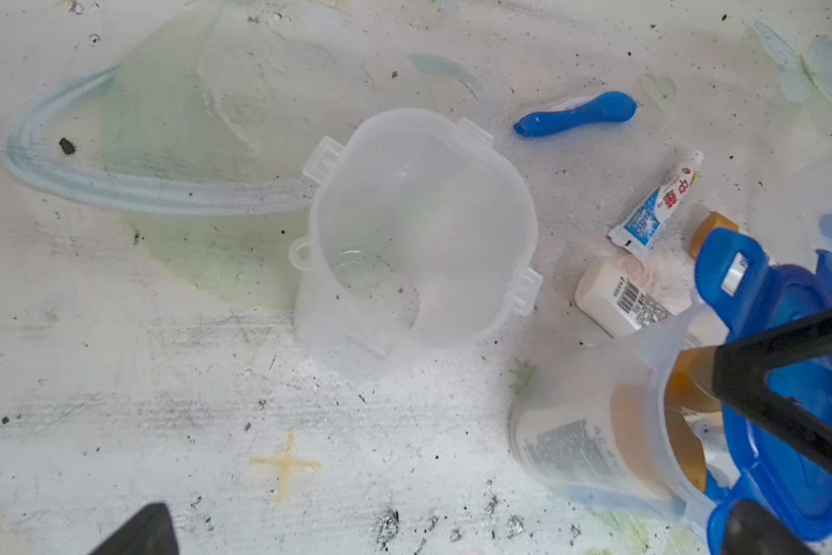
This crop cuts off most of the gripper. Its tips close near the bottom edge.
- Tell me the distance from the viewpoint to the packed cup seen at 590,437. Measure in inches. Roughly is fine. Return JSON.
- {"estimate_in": 9}
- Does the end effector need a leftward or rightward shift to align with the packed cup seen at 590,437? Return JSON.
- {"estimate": "right"}
